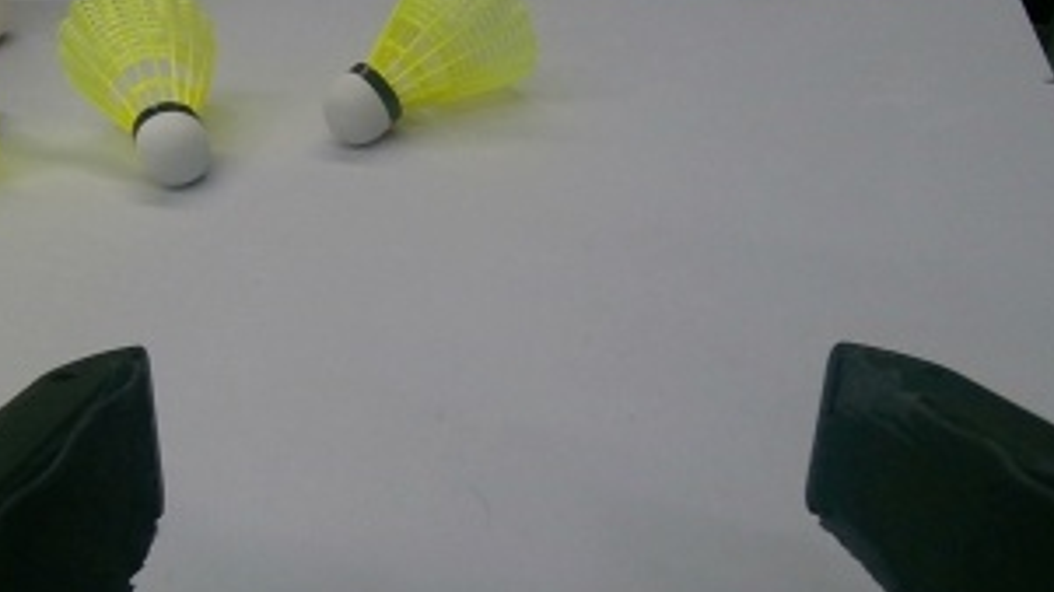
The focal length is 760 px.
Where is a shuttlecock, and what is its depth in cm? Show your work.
Position in the image: (138, 26)
Opposite edges: (68, 80), (211, 80)
Span in pixels = 211 - 68 = 143 px
Real span ~ 5.6 cm
Distance from the camera = focal length * real span / span in pixels = 760 * 5.6 / 143 = 29.8 cm
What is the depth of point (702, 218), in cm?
23.9
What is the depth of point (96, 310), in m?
0.23
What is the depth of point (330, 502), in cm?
16.9
